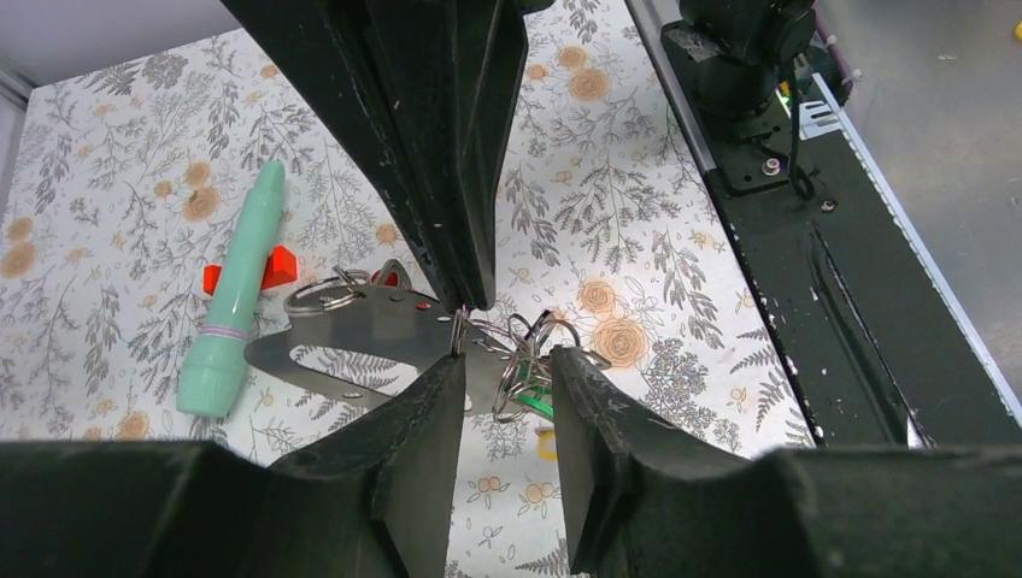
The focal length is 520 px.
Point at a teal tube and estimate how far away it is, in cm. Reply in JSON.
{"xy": [234, 295], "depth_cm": 43.2}
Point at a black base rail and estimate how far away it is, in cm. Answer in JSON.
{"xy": [820, 241], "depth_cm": 40.4}
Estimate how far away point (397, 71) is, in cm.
9.4
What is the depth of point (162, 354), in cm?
46.1
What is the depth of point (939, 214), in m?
0.40
